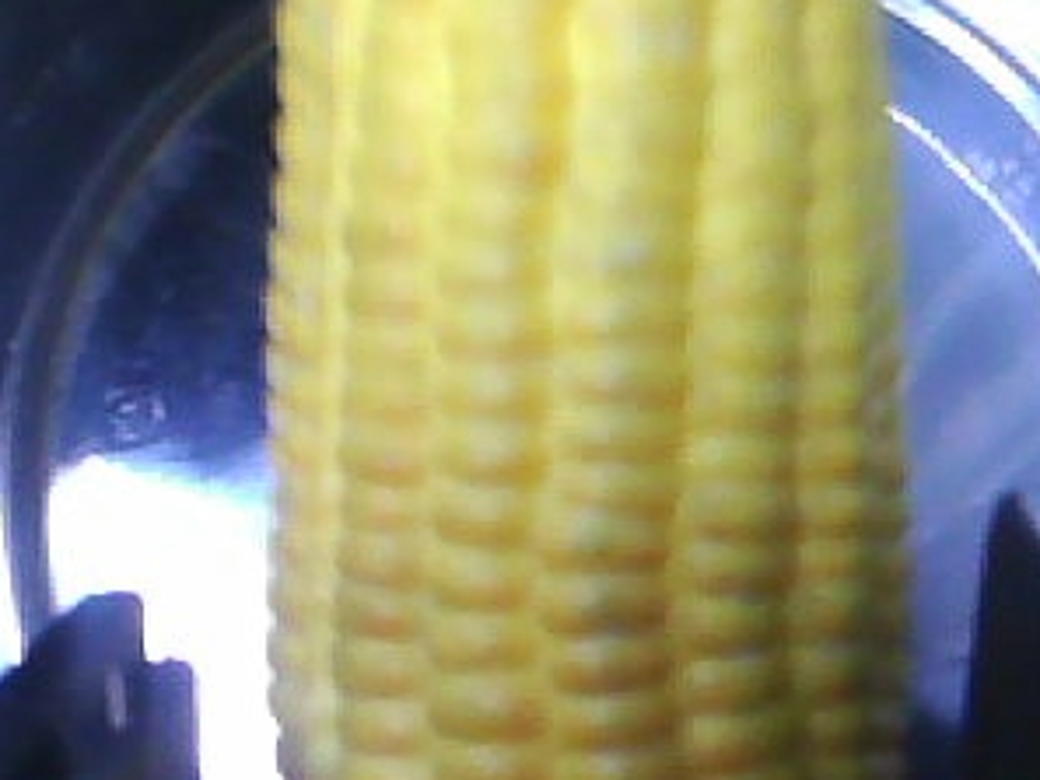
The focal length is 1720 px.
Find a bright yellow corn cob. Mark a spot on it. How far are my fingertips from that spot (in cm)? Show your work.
Where the fingertips would meet: pixel (586, 701), depth ≈ 11.7 cm
Bright yellow corn cob: pixel (597, 617), depth ≈ 10.2 cm
Forward = object depth - fingertip depth = 10.2 - 11.7 = -1.5 cm
Right of the fingertips ≈ 0.0 cm
Down from the fingertips ≈ -0.9 cm
Straight-line distance = √(forward² + right² + down²) = √((-1.5)² + 0.0² + (-0.9)²) = 1.7 cm
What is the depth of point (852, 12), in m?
0.108
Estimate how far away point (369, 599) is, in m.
0.106
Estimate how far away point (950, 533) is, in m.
0.180
